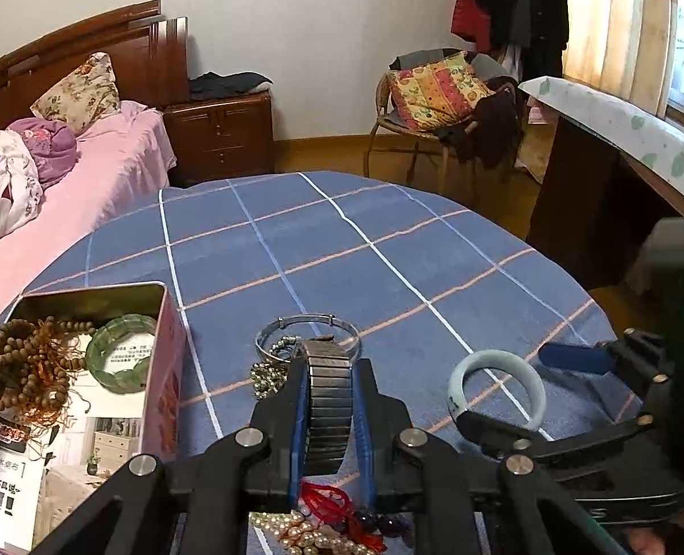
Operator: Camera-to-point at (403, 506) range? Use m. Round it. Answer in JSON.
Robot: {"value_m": 0.06}
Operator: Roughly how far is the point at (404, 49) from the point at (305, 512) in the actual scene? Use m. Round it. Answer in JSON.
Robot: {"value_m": 2.36}
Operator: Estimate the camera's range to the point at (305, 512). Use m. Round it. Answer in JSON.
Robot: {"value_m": 0.15}
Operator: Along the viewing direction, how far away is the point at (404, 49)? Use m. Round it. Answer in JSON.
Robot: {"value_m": 1.86}
